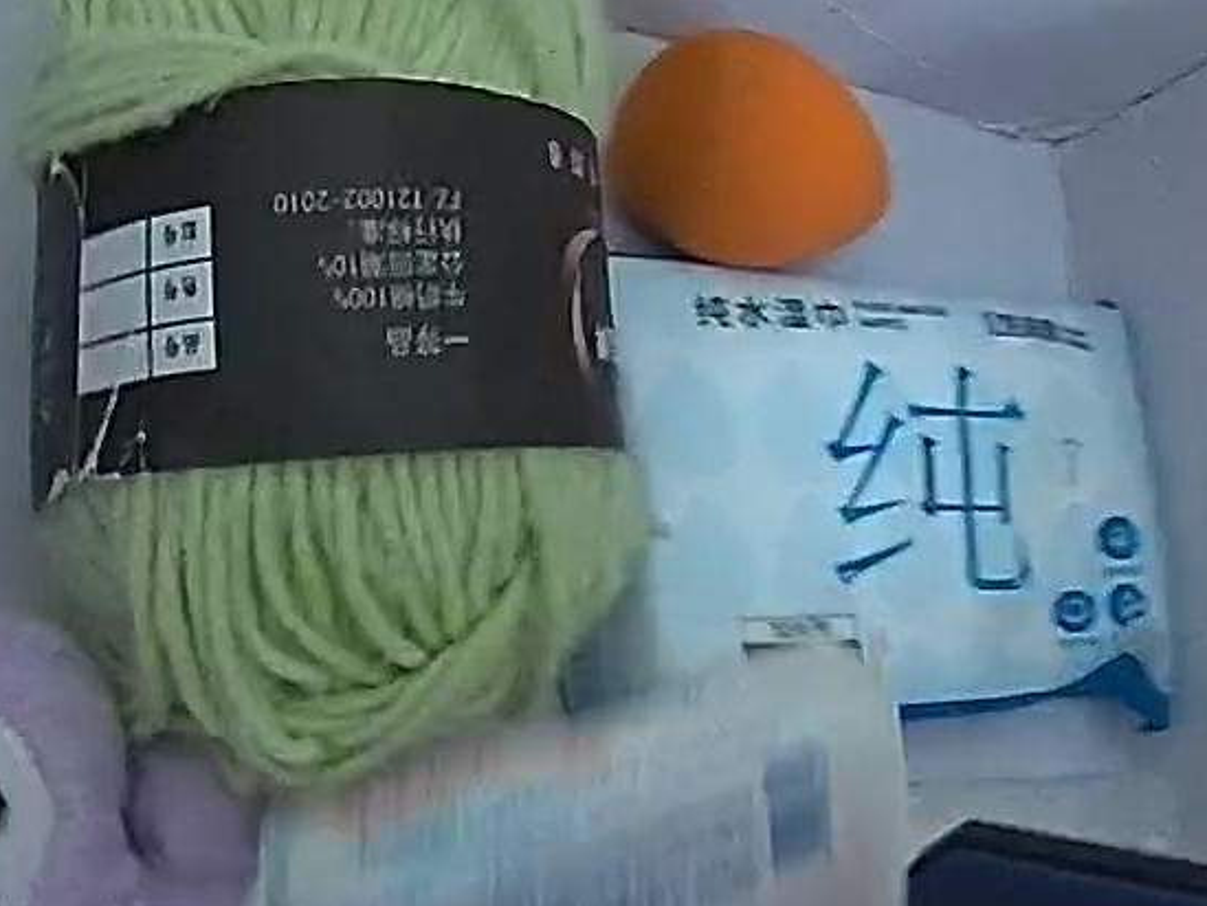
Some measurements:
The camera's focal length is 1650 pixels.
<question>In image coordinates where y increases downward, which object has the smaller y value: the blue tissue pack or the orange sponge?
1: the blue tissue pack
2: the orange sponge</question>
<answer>2: the orange sponge</answer>
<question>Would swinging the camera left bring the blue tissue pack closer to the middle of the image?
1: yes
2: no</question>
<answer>2: no</answer>
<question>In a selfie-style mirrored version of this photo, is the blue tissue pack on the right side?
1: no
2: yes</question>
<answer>1: no</answer>
